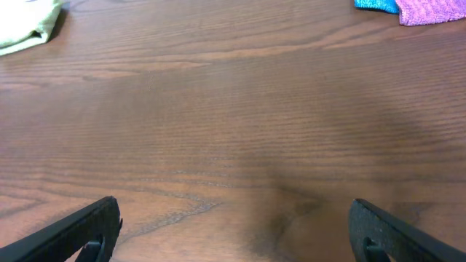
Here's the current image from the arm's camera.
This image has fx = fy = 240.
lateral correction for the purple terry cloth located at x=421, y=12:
right
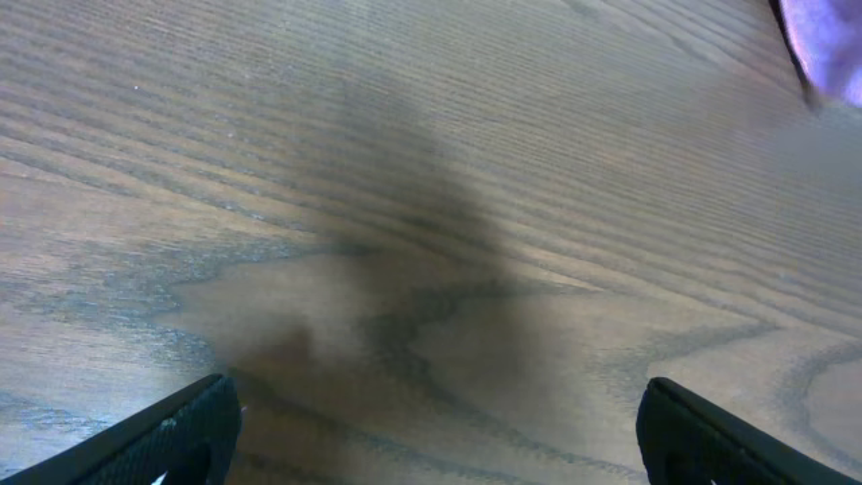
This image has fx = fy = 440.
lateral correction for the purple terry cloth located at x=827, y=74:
right
